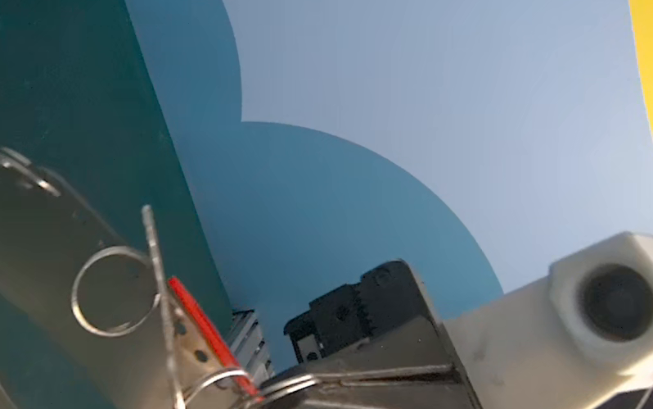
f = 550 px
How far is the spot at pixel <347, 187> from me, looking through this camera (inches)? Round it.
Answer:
28 inches
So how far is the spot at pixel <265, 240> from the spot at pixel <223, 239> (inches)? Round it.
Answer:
2 inches
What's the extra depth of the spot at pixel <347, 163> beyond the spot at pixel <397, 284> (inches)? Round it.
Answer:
18 inches
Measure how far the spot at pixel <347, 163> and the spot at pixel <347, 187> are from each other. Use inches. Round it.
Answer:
1 inch
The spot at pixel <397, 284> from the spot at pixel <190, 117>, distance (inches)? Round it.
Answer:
21 inches
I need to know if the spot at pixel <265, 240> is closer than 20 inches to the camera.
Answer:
Nope
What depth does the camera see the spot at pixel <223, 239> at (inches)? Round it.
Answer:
30 inches
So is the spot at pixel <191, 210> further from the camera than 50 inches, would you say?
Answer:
Nope
